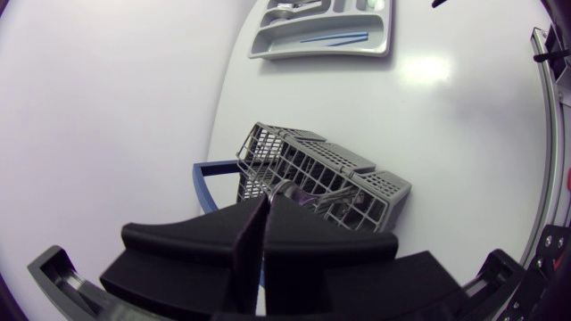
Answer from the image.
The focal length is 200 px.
Taking depth into account, pixel 272,47 and pixel 192,129 are 38.8 centimeters apart.
Pixel 192,129 appears at a camera distance of 66.6 centimeters.
Between pixel 387,37 and pixel 413,121, the distance is 14.2 centimeters.
